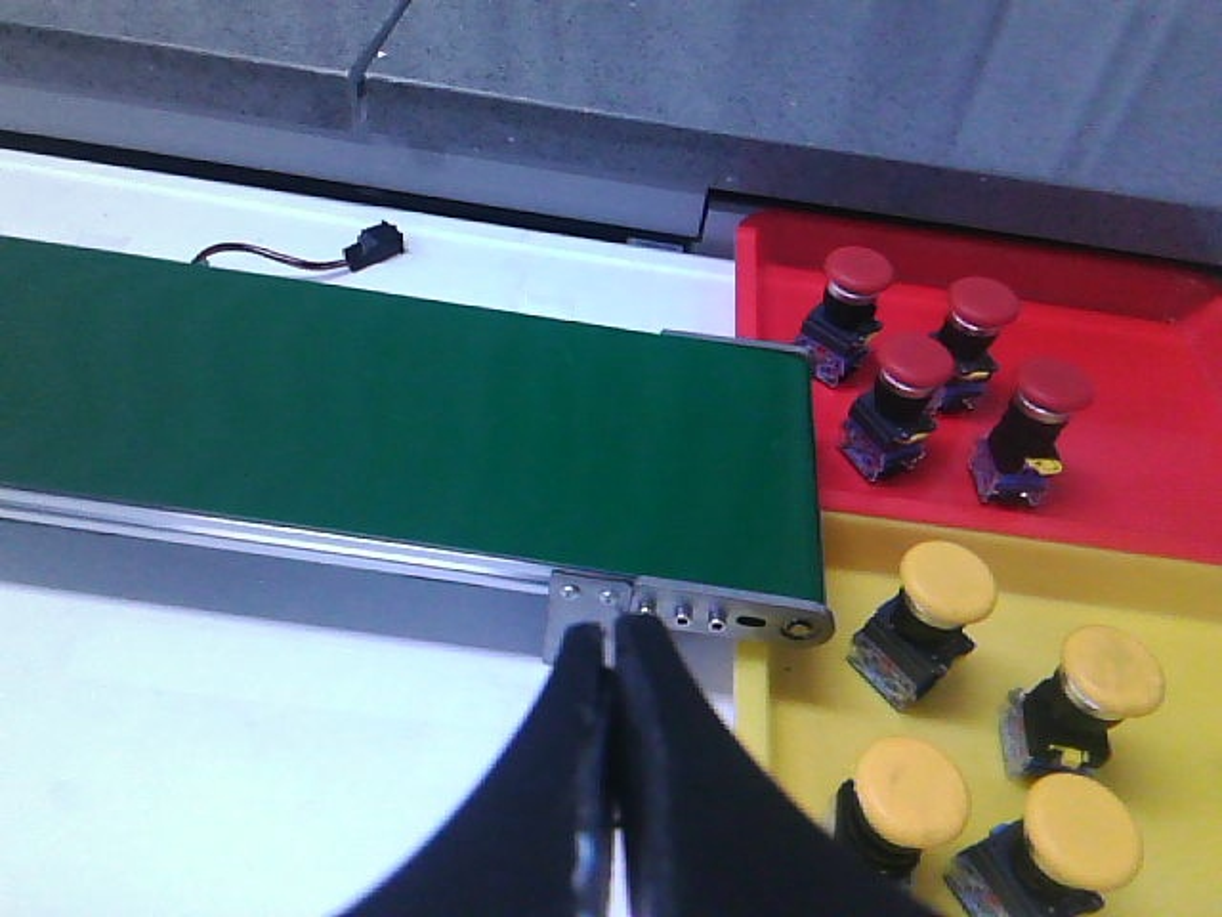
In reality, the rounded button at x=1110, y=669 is 0.038 meters wide.
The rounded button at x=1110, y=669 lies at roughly 0.360 meters from the camera.
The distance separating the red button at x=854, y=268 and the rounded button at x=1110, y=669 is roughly 0.243 meters.
